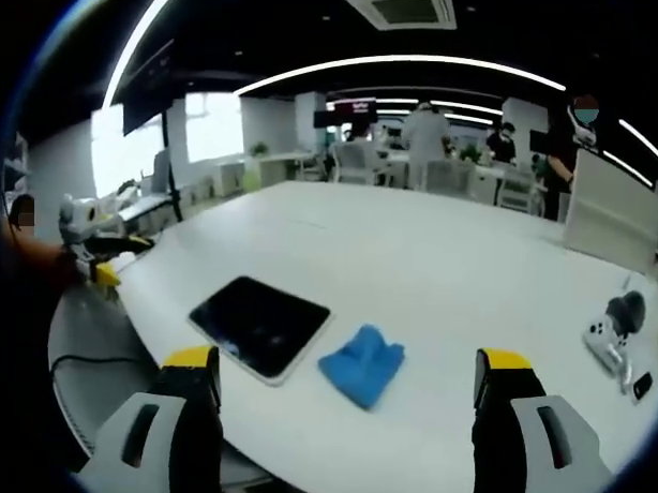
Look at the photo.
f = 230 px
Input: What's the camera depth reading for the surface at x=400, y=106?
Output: 543.9 cm
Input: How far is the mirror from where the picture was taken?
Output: Not in the image
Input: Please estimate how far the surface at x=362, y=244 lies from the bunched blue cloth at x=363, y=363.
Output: 36.4 cm
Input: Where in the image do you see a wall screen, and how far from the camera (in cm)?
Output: x=346, y=117, 276.7 cm
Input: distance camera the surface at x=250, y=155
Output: 439.0 cm
